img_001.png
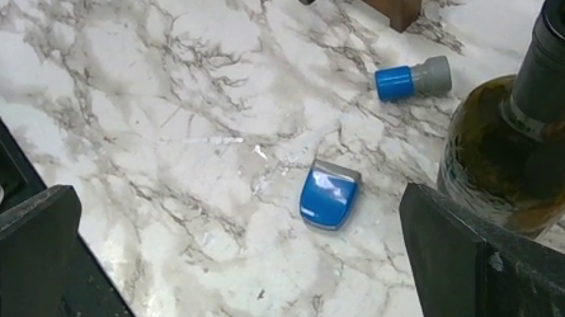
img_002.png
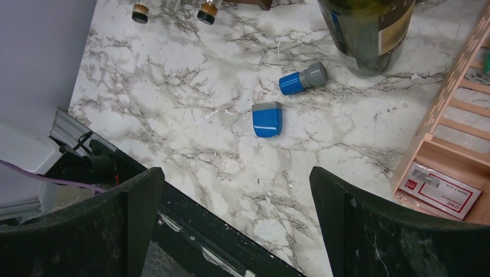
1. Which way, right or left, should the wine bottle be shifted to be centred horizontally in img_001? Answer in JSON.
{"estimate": "left"}
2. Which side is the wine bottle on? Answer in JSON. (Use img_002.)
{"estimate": "right"}
